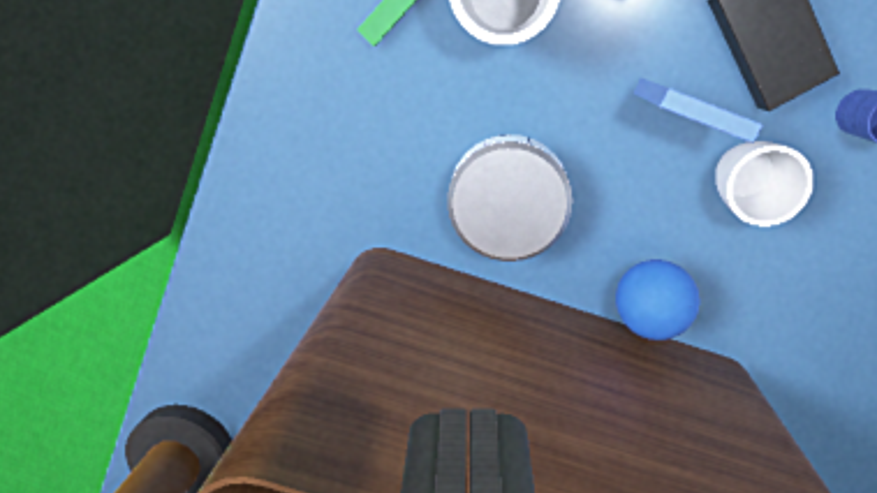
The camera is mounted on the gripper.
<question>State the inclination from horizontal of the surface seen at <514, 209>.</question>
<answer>0 deg.</answer>
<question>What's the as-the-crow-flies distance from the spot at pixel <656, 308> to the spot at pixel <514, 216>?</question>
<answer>112 millimeters.</answer>
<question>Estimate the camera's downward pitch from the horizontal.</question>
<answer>69 deg.</answer>
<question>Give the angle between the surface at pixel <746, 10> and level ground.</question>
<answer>0 deg.</answer>
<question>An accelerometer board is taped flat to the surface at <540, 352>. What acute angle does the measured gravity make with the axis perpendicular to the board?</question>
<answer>90 deg.</answer>
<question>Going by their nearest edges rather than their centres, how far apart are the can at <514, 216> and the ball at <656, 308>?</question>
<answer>56 millimeters.</answer>
